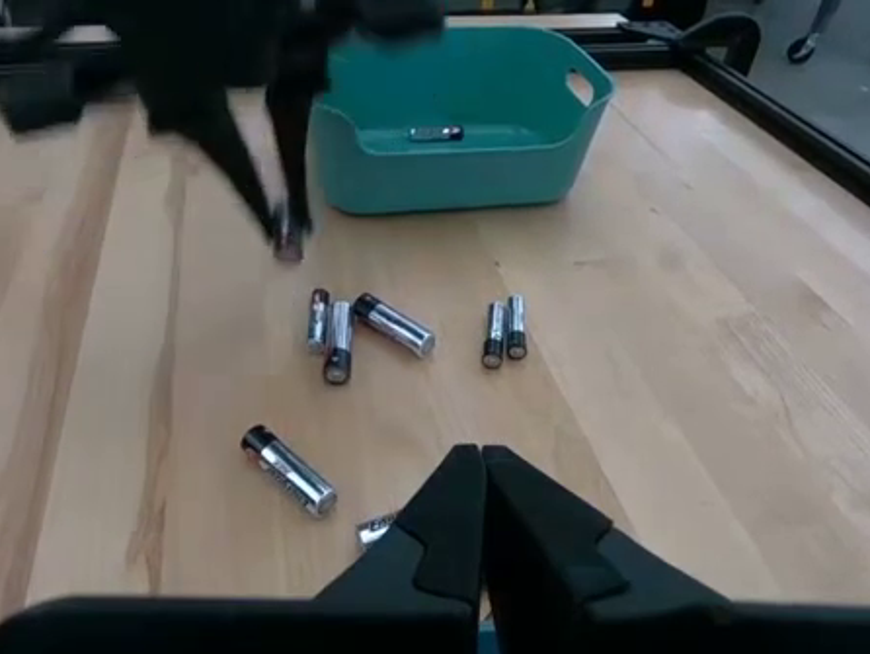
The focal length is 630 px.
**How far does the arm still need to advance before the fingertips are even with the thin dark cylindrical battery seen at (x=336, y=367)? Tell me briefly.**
It's 189 millimeters.

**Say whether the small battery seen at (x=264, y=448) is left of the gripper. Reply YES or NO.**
YES

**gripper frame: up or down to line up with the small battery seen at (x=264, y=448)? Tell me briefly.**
The gripper should go down.

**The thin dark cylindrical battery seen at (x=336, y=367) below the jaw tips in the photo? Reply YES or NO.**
NO.

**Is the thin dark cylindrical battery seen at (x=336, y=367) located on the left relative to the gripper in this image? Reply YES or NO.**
YES

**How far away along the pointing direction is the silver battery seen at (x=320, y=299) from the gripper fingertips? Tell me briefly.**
238 millimeters from the fingertips.

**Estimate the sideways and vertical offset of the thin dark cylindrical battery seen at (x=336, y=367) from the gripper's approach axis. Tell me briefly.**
Go 53 millimeters left and 58 millimeters down.

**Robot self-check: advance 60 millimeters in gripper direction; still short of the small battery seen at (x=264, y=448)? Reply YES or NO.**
YES

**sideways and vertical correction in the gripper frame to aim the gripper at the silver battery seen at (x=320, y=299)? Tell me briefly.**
Shift 67 millimeters left and 37 millimeters down.

